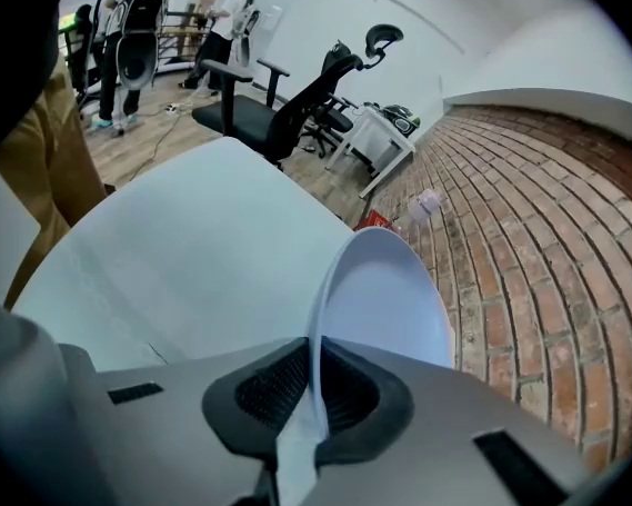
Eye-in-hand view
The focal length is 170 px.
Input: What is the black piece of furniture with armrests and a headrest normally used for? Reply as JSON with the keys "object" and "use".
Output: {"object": "office chair", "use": "sitting at a desk"}
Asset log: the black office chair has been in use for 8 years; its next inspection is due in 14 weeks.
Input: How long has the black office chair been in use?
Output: 8 years
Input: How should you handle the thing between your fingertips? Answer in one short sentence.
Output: Keep a firm but gentle grip on its rim and lower it slowly onto a flat surface.
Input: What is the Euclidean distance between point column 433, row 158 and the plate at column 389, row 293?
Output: 1354 mm.
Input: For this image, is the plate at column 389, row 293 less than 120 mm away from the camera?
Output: Nope.
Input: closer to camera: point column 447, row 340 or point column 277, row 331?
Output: Point column 277, row 331.
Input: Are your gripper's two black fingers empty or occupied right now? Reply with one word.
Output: Occupied
